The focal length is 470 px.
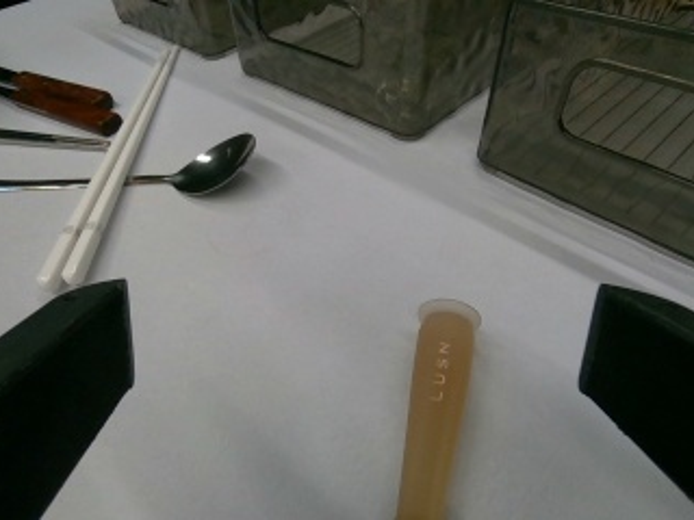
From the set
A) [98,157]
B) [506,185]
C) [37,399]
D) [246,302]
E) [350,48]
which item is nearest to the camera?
[37,399]

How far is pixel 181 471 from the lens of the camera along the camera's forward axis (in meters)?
0.140

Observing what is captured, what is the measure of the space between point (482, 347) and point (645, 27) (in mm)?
115

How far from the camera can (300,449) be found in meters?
0.144

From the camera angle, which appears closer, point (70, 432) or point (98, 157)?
point (70, 432)

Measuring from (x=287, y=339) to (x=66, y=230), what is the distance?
0.122 meters

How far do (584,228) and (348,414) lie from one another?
127 millimetres

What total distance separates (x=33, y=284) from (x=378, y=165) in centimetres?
17.0

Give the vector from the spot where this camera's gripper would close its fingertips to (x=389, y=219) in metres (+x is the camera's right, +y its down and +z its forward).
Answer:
(0.019, -0.024, 0.099)

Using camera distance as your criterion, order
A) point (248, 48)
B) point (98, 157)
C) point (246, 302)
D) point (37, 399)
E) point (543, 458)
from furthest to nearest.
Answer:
point (248, 48) > point (98, 157) > point (246, 302) > point (543, 458) > point (37, 399)

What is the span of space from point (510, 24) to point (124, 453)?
0.207m

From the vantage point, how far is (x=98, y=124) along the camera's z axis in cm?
27.1

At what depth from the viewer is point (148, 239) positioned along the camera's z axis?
0.212m

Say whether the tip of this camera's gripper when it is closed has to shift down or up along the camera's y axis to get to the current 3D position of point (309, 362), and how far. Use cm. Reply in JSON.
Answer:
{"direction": "down", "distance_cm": 2.9}

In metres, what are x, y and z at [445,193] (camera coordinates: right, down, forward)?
(0.045, -0.031, 0.222)

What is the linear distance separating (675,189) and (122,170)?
0.247 meters

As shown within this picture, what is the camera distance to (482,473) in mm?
138

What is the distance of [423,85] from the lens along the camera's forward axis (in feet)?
0.766

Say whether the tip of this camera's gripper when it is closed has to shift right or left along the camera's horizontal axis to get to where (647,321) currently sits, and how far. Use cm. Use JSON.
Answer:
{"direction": "right", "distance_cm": 4.9}

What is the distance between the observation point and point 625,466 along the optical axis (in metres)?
0.138

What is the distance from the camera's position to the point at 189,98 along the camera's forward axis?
0.990 feet

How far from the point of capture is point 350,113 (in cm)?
27.1

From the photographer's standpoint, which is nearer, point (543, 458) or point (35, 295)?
point (543, 458)

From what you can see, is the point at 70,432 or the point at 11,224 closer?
the point at 70,432

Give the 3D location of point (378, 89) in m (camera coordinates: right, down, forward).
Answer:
(0.016, -0.088, 0.245)

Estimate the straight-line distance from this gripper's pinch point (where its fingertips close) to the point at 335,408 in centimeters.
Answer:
5.7

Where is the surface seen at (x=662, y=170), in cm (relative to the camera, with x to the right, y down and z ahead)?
(11.3, -3.2, 17.9)
